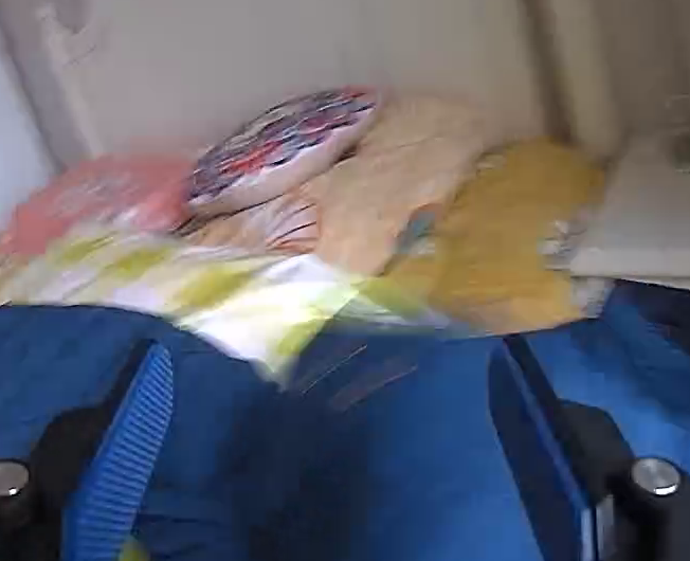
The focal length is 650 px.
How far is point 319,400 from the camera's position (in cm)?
38.6

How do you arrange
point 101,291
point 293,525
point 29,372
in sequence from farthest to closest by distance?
point 101,291 → point 29,372 → point 293,525

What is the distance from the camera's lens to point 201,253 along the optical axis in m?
0.608

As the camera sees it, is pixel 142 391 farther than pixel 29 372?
No

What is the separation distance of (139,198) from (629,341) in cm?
114.5

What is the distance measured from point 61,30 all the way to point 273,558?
1.764 m

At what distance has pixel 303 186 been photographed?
101.0cm

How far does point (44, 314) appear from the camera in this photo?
53.3 centimetres

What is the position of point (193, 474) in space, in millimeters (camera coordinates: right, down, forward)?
(-90, 118, 376)

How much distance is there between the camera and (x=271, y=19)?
124.2 centimetres

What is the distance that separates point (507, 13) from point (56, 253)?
0.775 metres

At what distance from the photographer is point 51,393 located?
46.8cm

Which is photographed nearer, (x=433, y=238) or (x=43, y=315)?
(x=43, y=315)

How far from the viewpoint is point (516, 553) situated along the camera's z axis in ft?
0.802

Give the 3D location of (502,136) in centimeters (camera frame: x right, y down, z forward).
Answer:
(27.8, -25.0, 111.3)

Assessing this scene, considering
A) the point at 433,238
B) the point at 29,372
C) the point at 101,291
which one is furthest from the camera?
the point at 433,238

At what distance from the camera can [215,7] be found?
130.3cm

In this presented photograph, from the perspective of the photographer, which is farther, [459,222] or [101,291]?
[459,222]

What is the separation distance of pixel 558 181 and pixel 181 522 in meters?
0.791

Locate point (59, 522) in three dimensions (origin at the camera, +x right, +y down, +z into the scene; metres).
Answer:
(-0.035, 0.031, 0.073)

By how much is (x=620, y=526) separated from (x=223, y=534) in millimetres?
299

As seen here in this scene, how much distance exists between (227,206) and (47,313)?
1.640 feet

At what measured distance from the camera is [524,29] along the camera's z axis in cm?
97.8
